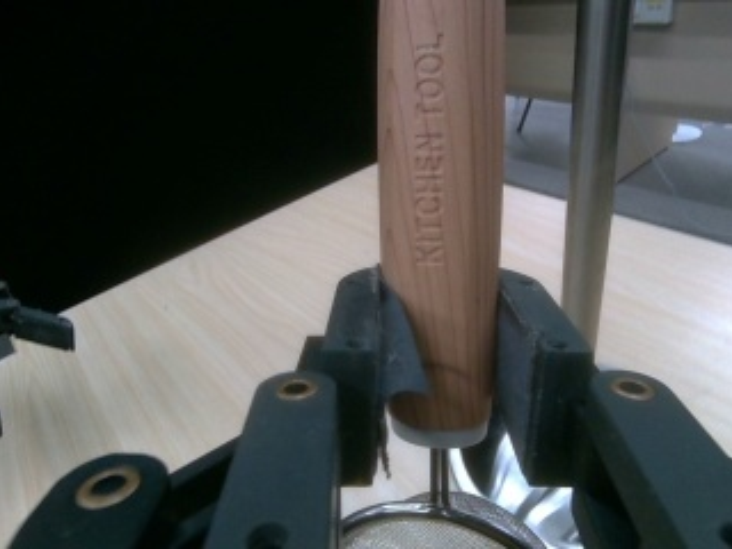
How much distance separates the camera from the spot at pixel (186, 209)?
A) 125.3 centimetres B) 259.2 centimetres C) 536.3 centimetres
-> A) 125.3 centimetres
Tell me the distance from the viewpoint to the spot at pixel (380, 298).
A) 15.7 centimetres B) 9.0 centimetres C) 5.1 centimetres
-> B) 9.0 centimetres
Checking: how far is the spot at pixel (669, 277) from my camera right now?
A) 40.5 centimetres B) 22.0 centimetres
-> A) 40.5 centimetres
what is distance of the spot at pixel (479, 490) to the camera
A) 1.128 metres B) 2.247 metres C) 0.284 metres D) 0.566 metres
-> C) 0.284 metres
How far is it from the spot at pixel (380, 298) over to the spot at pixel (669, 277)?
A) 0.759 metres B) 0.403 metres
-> B) 0.403 metres
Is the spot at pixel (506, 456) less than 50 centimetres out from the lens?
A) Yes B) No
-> A) Yes
